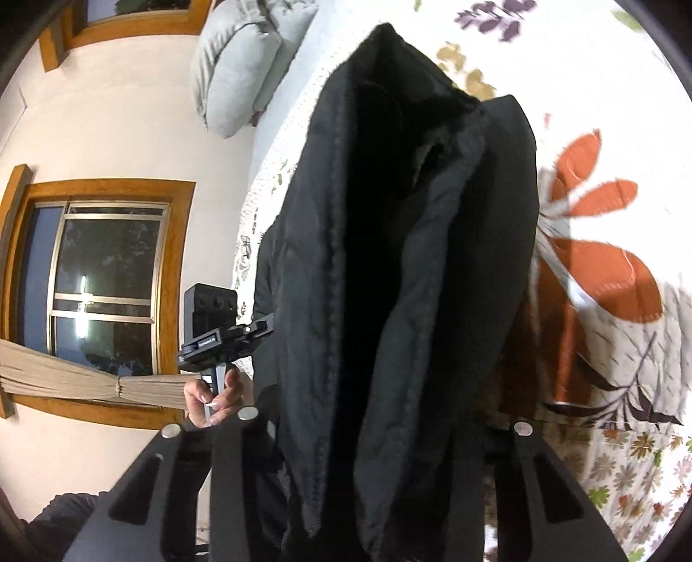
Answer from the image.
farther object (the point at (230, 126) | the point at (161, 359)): The point at (161, 359).
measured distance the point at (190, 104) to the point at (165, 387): 2.16 m.
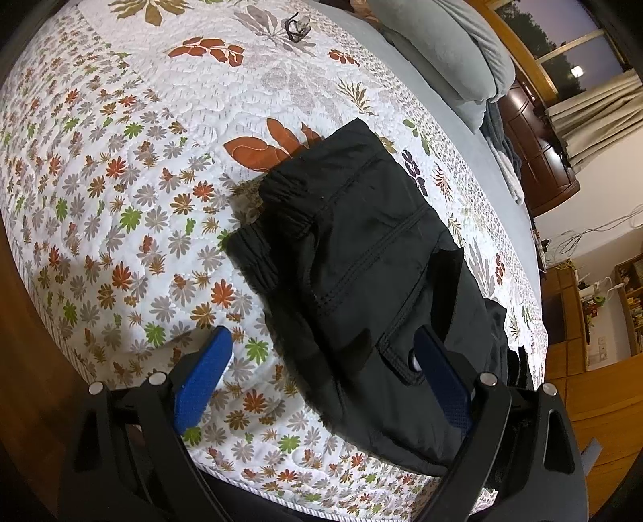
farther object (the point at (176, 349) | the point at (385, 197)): The point at (385, 197).
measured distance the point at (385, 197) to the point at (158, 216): 0.15 m.
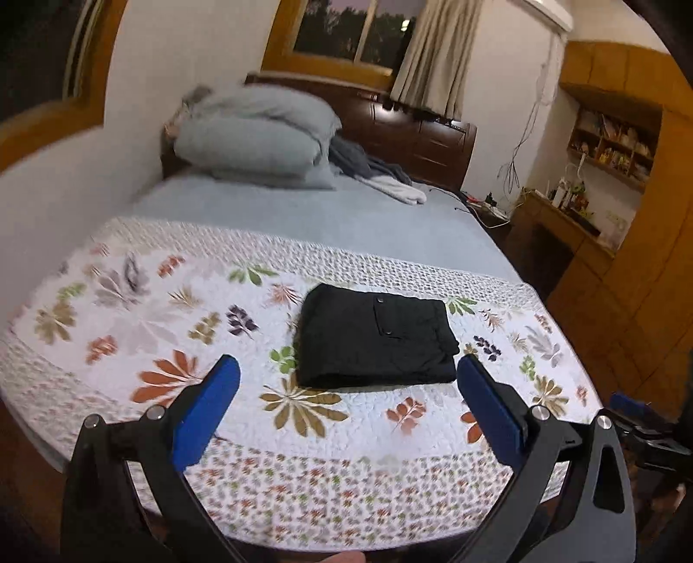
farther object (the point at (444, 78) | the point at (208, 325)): The point at (444, 78).
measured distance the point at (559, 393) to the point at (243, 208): 1.22 m.
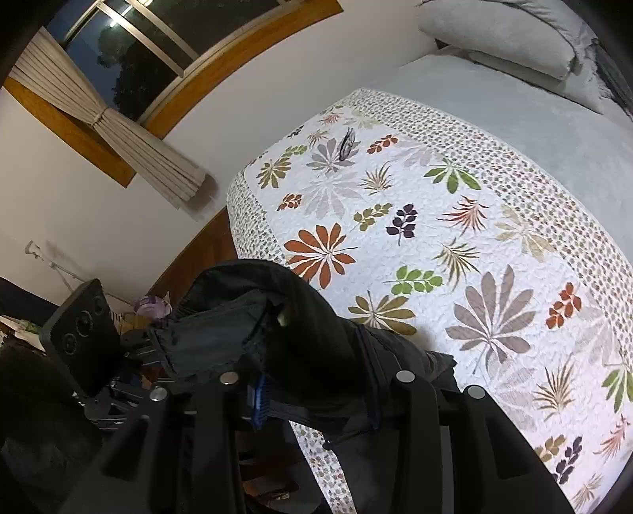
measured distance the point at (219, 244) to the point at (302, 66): 1.31 m.
